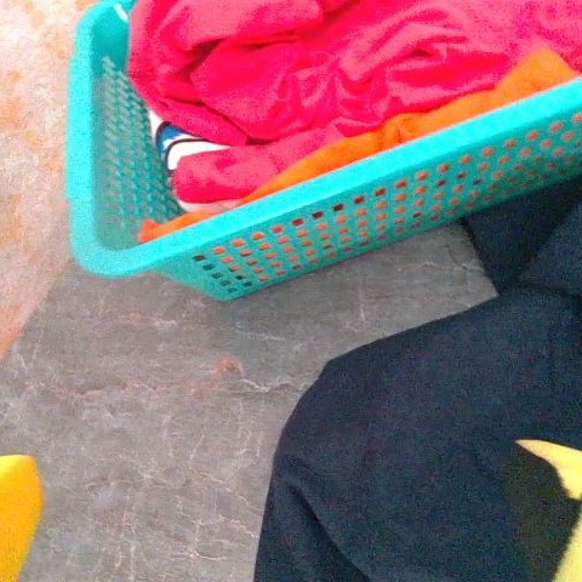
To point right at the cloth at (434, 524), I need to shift seven centimetres to the right and ten centimetres down.
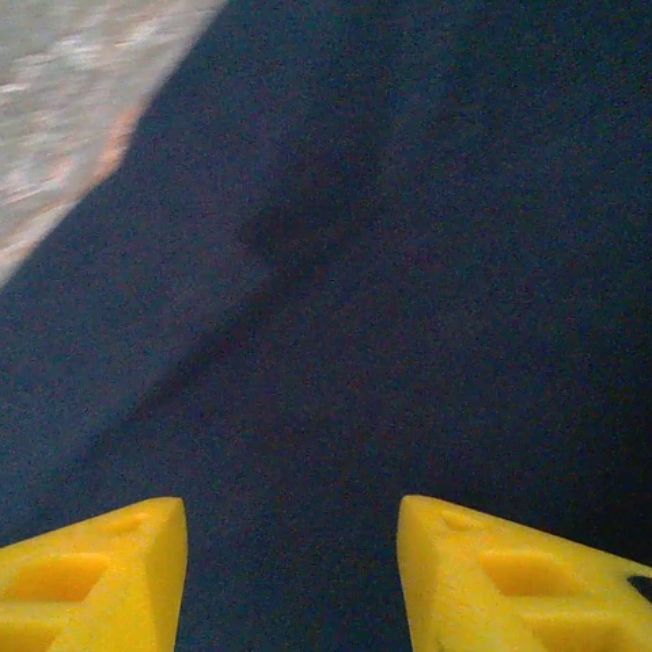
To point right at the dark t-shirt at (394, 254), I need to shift two centimetres to the right and four centimetres up.
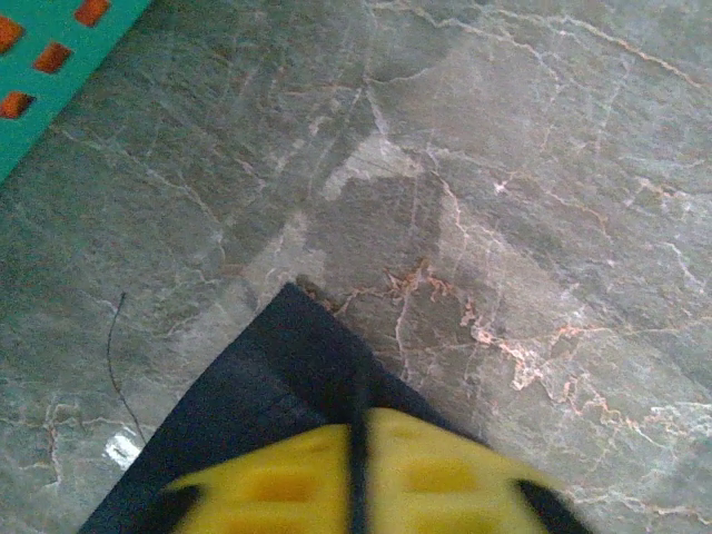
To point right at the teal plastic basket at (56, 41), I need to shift five centimetres to the left and seven centimetres up.
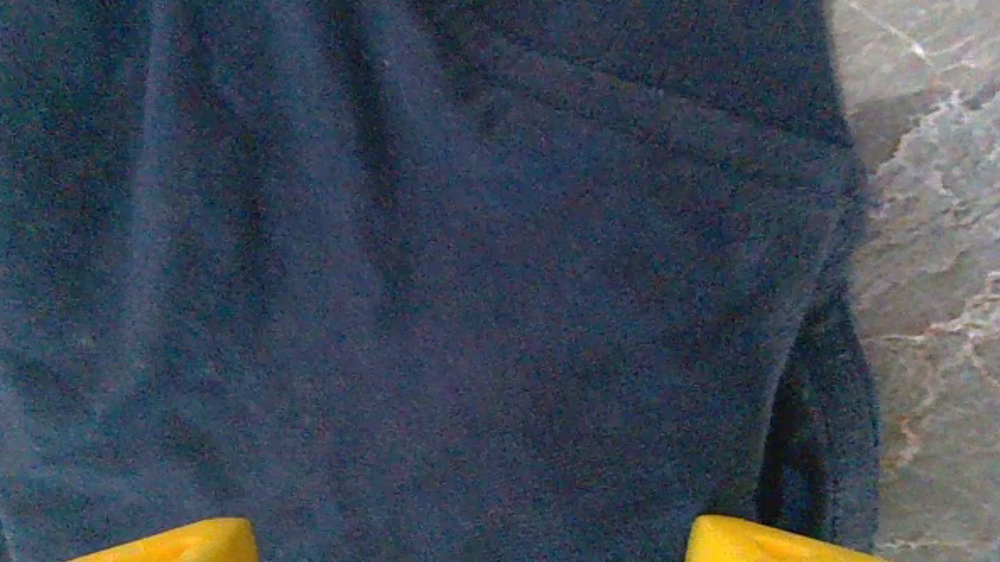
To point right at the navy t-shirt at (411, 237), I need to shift one centimetre to the left and three centimetres up.
